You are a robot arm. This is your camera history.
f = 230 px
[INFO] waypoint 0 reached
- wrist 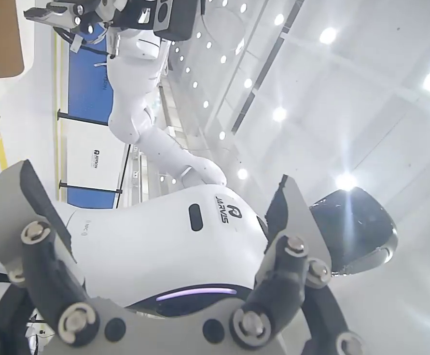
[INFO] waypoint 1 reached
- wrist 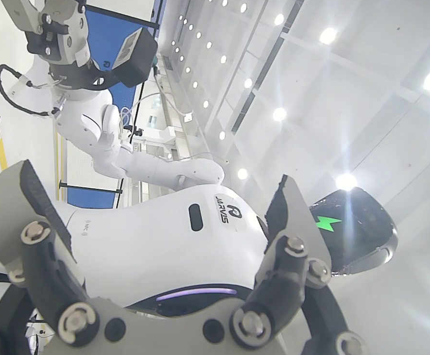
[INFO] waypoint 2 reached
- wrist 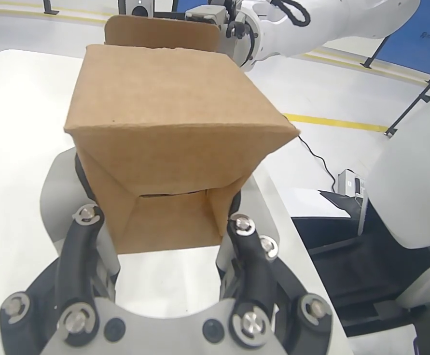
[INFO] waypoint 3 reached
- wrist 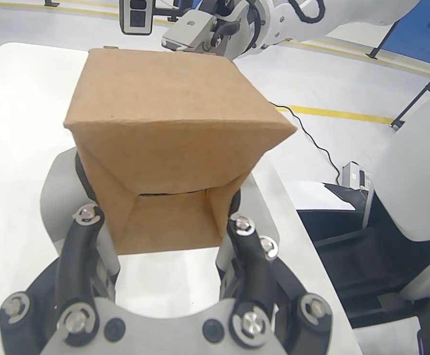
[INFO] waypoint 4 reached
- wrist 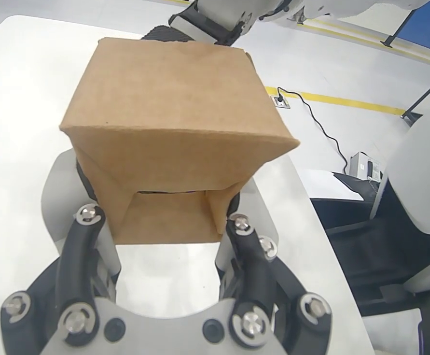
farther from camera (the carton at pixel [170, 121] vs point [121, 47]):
Point [121, 47].
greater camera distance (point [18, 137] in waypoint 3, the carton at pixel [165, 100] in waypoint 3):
Point [18, 137] in waypoint 3.
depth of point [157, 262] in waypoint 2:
0.27 m.
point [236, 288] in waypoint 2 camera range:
0.08 m.
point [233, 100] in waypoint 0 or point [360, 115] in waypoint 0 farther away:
Point [233, 100] in waypoint 0.
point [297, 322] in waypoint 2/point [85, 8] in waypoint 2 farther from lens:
Point [85, 8] in waypoint 2.
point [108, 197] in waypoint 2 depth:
0.09 m.
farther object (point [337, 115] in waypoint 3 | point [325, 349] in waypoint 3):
Point [337, 115] in waypoint 3.
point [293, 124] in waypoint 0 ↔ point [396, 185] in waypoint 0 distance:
2.07 m.
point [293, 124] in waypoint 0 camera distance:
5.14 m.
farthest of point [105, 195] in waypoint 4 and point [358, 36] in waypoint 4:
Point [358, 36] in waypoint 4.
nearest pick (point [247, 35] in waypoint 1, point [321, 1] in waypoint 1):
Point [321, 1] in waypoint 1.
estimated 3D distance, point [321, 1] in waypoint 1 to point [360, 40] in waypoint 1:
1.25 m.
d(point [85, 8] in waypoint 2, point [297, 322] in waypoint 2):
3.28 m.
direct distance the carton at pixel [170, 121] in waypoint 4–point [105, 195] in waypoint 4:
0.04 m.
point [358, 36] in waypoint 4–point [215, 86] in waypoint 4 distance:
4.04 m.
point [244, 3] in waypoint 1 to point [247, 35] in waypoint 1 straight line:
1.04 m.
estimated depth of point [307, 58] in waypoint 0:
4.88 m.
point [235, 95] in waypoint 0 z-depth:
6.48 m.
